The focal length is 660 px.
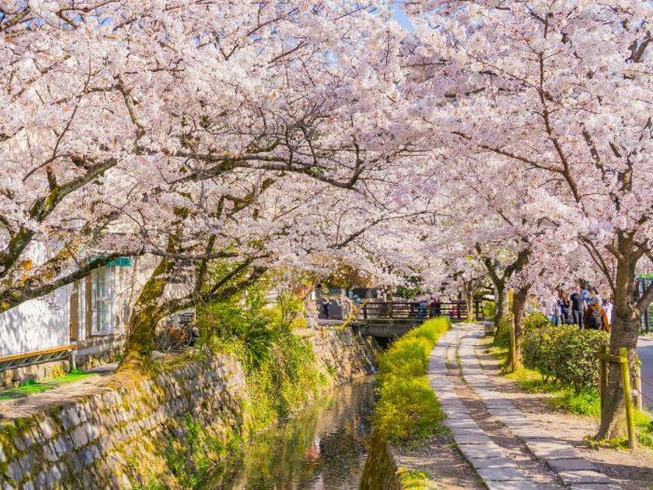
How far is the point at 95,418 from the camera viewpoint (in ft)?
31.6

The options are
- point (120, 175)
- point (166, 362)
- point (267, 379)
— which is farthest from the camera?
point (267, 379)

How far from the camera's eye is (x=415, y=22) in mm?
8453

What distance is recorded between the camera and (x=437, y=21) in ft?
27.0

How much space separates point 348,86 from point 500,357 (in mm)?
12386

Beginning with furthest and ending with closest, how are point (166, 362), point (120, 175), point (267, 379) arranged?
point (267, 379) > point (166, 362) > point (120, 175)

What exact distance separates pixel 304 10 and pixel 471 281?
97.1 ft

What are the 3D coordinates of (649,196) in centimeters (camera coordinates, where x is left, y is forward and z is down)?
(-372, 755, -56)

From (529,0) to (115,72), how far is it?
189 inches

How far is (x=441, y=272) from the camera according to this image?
29.5 meters

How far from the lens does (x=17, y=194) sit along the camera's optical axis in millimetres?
6707

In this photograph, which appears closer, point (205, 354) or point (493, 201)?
point (493, 201)

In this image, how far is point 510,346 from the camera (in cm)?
1515

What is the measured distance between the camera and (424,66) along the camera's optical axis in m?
8.59

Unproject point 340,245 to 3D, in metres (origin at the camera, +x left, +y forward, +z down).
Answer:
(-0.26, 12.40, 0.02)

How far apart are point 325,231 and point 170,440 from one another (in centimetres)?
488

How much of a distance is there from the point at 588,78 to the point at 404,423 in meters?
5.07

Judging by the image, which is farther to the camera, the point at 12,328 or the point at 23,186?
the point at 12,328

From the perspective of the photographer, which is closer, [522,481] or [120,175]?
[522,481]

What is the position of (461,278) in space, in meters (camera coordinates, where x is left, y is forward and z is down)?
(-7.06, 34.34, 1.76)

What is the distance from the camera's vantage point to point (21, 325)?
1256cm

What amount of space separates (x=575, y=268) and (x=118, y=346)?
13.2 m

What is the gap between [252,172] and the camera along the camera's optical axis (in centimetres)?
1109
